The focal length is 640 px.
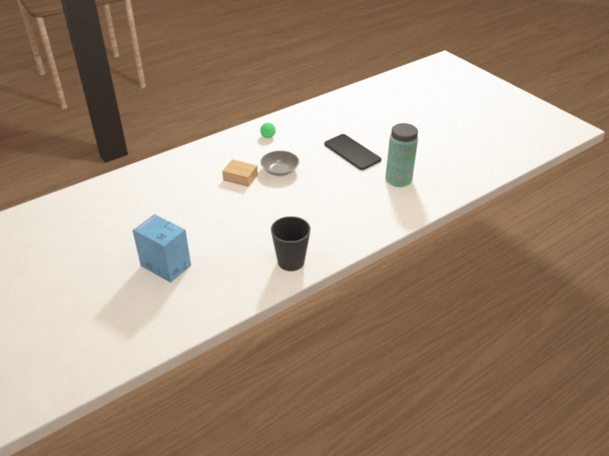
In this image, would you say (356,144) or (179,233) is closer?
(179,233)

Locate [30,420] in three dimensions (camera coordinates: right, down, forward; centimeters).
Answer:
(-42.7, 30.1, 99.4)

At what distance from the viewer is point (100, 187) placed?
1.44 m

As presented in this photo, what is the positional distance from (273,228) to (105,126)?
152.8cm

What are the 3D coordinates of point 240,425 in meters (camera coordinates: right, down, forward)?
(-0.169, 0.526, 1.696)

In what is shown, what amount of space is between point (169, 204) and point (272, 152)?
0.910 ft

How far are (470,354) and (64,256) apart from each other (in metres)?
1.18

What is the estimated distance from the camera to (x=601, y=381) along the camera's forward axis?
5.920 feet

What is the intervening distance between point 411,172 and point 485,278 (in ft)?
2.72

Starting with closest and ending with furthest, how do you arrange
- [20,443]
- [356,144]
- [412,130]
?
[20,443] < [412,130] < [356,144]

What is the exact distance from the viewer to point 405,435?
65.91 inches

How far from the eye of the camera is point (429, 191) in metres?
1.44

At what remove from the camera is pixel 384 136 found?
1.61m

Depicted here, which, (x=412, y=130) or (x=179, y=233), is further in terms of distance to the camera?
(x=412, y=130)

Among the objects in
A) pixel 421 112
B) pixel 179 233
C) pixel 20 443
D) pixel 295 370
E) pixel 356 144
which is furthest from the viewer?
pixel 295 370

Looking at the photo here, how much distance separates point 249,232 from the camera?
1330 mm

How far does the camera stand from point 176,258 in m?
1.20

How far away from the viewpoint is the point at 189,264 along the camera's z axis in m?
1.25

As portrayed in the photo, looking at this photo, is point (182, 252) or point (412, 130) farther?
point (412, 130)

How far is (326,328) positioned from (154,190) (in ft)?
2.50

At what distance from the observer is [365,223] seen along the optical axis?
135.3 centimetres

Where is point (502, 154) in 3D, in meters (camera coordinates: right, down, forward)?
(0.482, -0.179, 1.548)

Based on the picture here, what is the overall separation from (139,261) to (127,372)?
0.25 metres
